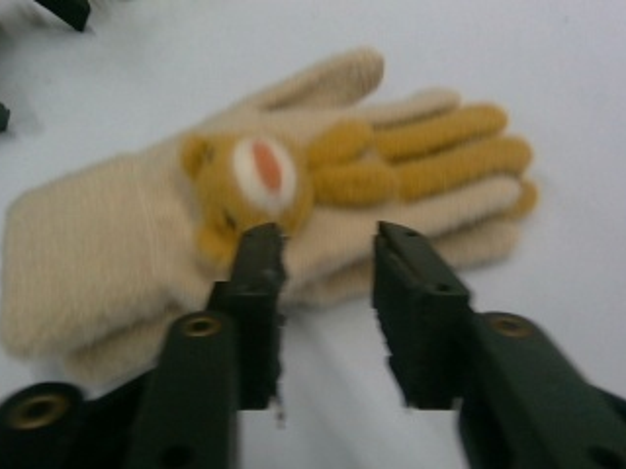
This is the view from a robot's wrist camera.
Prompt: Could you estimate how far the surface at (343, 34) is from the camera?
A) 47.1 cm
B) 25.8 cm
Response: B

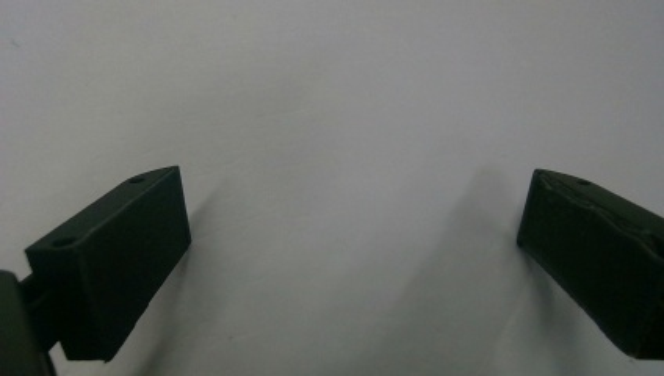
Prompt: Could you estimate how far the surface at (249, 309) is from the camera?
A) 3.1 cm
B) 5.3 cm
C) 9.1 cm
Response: C

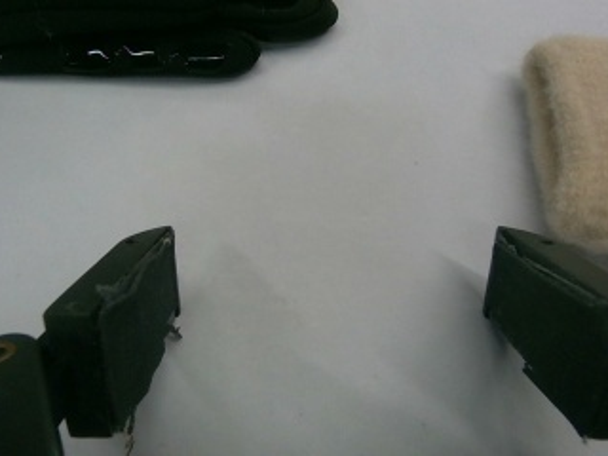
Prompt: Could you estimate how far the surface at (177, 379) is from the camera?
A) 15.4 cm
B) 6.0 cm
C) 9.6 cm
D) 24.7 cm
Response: C

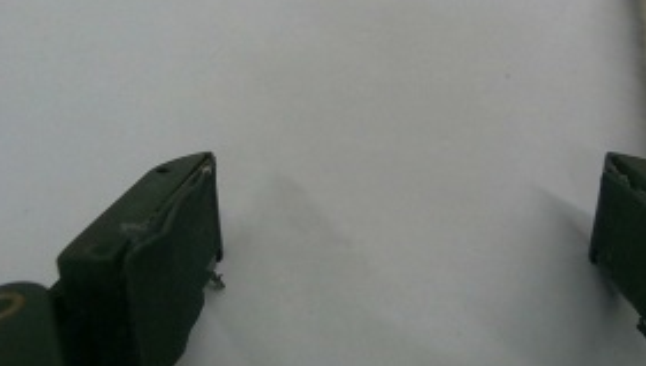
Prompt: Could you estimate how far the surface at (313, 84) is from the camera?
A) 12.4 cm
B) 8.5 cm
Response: A

